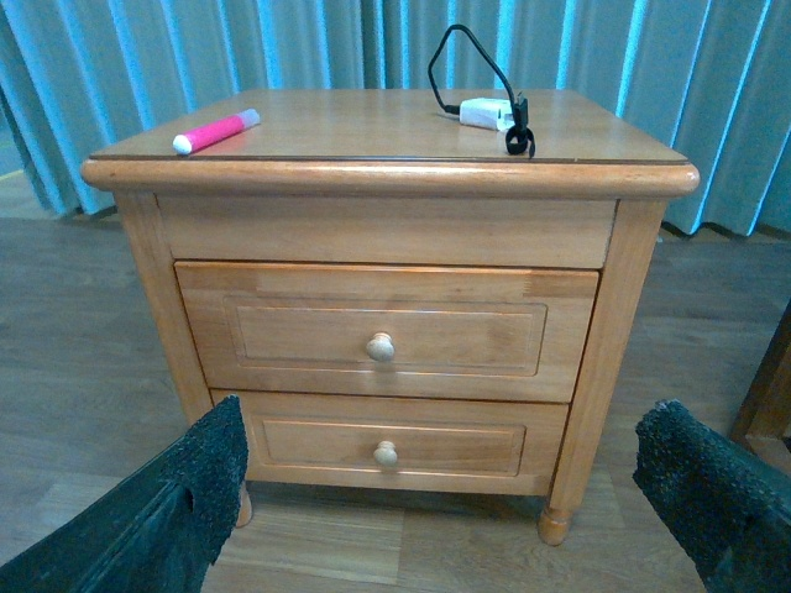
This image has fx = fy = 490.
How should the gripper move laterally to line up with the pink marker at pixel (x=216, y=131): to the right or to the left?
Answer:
Left.
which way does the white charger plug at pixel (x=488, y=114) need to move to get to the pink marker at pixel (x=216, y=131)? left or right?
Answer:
Left.
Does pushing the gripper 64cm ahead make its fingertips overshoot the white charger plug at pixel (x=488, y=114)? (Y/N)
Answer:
Y.
